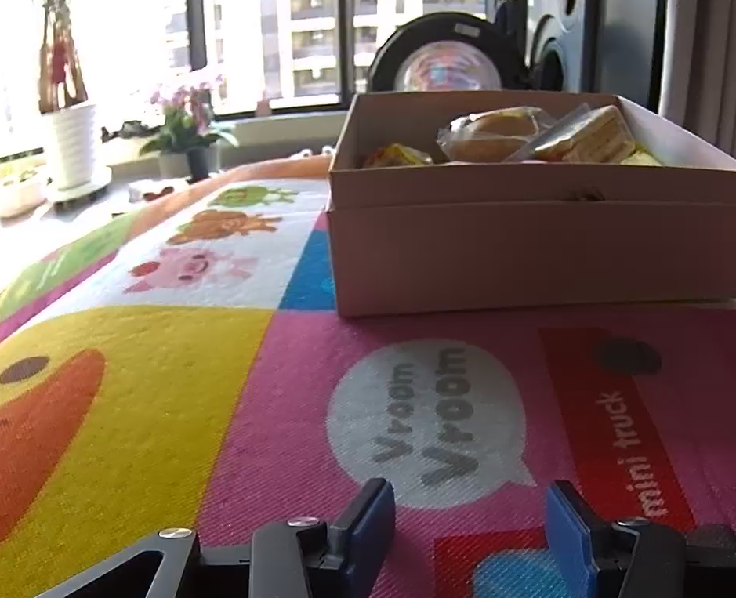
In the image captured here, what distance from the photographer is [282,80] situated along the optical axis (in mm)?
2576

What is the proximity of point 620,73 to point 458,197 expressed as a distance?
0.969 metres

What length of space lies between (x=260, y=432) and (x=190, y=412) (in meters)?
0.030

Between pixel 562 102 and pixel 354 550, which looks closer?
pixel 354 550

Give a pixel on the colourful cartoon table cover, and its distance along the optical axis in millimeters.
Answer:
[163,389], 218 millimeters

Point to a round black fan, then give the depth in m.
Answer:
(449, 56), 1.687 m

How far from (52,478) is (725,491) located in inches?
8.73

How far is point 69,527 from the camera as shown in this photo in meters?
0.155

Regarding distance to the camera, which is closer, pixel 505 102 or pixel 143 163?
pixel 505 102

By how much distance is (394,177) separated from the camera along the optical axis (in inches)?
9.11

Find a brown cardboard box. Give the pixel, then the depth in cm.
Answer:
[539,240], 24.0 cm

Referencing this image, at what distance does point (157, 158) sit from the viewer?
2.485 m

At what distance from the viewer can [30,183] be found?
95.04 inches

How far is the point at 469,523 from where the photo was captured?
0.512ft

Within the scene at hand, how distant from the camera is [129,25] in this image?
94.72 inches

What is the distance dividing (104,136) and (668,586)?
9.729ft

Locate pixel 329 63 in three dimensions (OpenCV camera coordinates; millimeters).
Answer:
(-202, -1072, 2530)

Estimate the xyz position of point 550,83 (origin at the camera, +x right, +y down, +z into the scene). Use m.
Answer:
(0.479, -0.604, 1.486)

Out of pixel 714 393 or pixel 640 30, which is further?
pixel 640 30

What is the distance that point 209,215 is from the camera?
386mm
